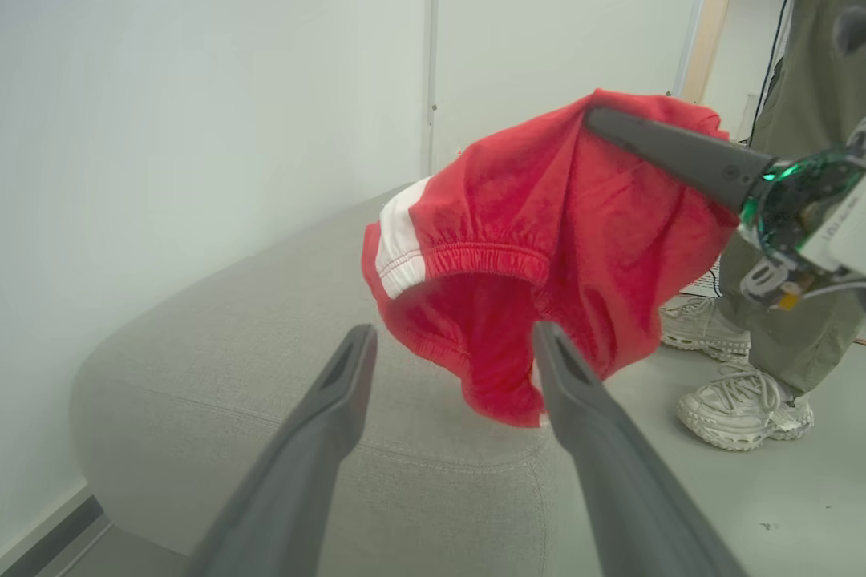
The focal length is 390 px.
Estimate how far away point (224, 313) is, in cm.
45.5
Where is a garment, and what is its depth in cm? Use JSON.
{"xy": [552, 231], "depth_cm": 19.6}
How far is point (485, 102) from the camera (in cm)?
156.6
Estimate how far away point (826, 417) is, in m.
0.86
